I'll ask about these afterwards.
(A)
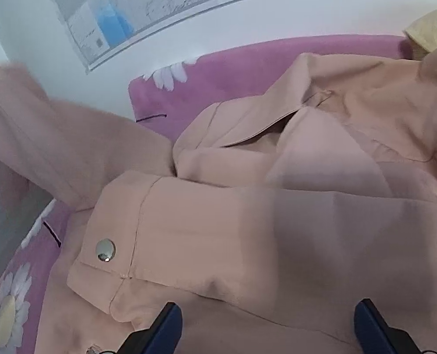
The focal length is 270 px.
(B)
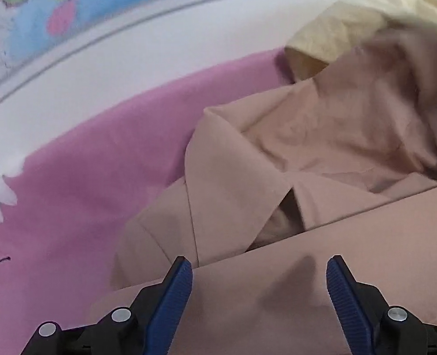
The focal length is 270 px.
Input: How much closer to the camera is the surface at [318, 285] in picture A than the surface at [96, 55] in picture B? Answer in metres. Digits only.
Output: 0.11
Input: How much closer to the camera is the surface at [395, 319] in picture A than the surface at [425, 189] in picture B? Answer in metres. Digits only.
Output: 0.07
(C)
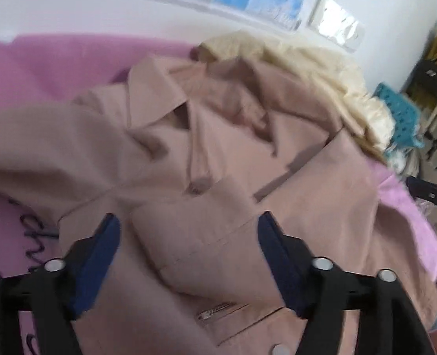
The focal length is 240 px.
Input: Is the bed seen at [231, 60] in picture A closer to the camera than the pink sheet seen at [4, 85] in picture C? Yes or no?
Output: No
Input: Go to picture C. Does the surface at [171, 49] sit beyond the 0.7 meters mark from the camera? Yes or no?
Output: No
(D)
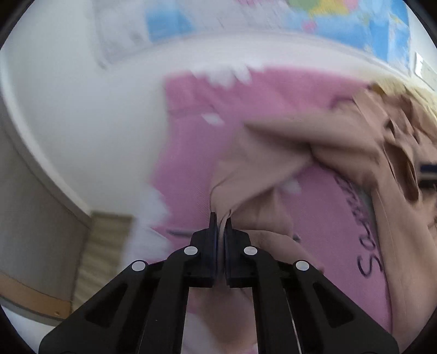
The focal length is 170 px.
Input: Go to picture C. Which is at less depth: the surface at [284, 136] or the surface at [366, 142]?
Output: surface at [284, 136]
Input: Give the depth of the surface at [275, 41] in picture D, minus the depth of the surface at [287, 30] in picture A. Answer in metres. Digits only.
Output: -0.09
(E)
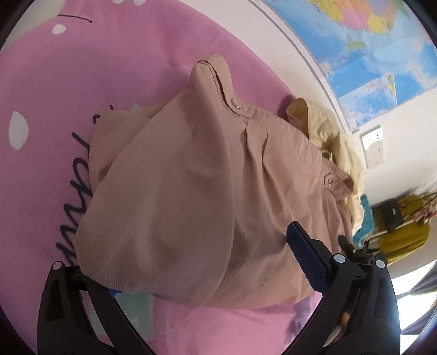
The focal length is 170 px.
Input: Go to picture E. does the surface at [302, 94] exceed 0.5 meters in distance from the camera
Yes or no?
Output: No
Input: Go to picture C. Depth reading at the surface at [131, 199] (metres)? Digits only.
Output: 0.17
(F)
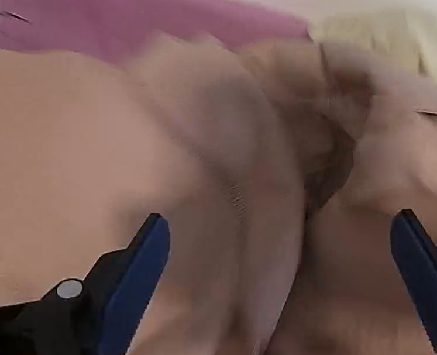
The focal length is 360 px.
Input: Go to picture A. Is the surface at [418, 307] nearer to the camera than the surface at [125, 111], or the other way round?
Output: surface at [418, 307]
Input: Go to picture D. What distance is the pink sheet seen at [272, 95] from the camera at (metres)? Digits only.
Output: 0.33
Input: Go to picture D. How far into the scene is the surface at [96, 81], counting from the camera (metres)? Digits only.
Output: 0.31
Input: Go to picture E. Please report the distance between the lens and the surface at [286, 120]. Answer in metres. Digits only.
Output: 0.33
